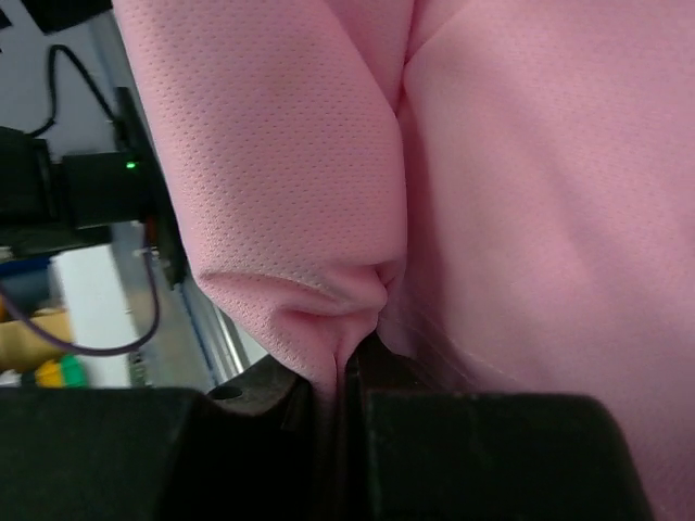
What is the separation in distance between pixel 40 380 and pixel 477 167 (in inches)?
83.95

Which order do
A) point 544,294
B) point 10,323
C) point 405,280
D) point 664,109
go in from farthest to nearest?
1. point 10,323
2. point 405,280
3. point 544,294
4. point 664,109

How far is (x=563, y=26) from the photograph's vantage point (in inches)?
2.86

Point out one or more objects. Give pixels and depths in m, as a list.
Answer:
- pink tee (521, 217): 0.087 m

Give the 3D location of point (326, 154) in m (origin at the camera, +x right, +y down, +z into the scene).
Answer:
(-0.006, -0.020, 0.083)

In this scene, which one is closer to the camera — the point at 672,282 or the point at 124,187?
the point at 672,282

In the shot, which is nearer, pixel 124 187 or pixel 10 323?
pixel 124 187

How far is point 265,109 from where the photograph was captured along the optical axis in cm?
7.8

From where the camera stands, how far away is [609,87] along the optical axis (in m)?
0.069

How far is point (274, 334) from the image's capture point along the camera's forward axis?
8.8 cm

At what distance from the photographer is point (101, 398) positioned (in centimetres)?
3.4

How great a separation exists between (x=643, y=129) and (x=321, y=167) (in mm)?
55

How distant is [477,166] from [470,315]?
36 millimetres

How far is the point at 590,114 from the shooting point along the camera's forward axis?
72 mm

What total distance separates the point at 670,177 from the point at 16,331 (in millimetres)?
2300

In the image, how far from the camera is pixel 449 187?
100mm

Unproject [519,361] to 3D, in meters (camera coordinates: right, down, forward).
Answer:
(0.037, 0.023, 0.095)

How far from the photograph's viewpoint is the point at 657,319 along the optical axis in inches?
2.81
